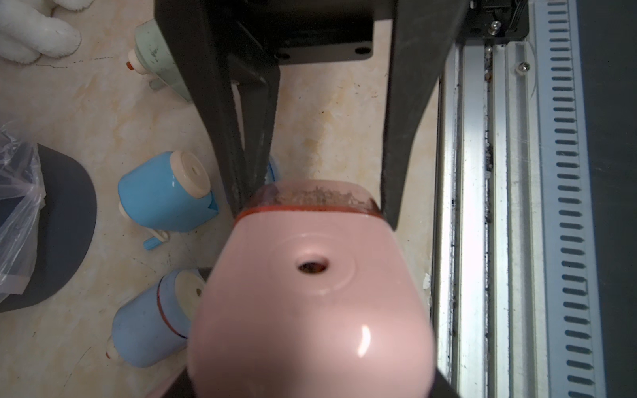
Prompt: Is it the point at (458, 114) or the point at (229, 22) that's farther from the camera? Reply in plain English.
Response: The point at (458, 114) is farther.

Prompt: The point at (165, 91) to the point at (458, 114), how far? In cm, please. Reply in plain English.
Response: They're about 37.7 cm apart.

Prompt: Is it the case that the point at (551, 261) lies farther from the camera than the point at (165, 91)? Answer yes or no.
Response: No.

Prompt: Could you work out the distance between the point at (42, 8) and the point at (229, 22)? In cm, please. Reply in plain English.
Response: They're about 52.8 cm apart.

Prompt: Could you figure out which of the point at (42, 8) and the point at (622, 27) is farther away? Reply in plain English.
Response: The point at (42, 8) is deeper.

